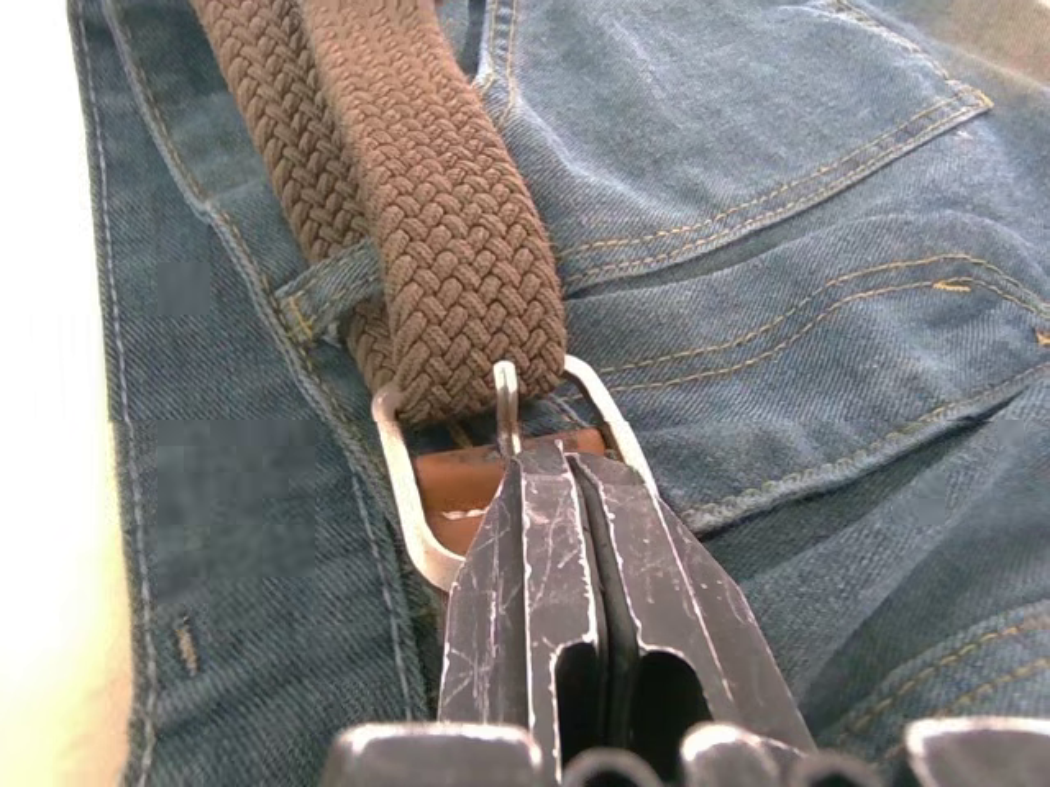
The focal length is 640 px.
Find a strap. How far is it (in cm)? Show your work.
Location: (378, 140)
Endpoints: (294, 230), (499, 137)
Span in the image = √((499 - 294)² + (230 - 137)²) = 225 px
Actual span ≈ 4.6 cm
Distance from the camera = focal length · actual span / span in the image = 640 · 4.6 / 225 = 13.1 cm
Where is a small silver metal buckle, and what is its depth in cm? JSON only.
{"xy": [438, 564], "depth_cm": 8.9}
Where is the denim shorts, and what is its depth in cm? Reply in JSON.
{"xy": [793, 195], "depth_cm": 16.9}
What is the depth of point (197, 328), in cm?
12.9
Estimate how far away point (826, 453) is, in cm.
11.9
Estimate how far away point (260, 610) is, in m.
0.099
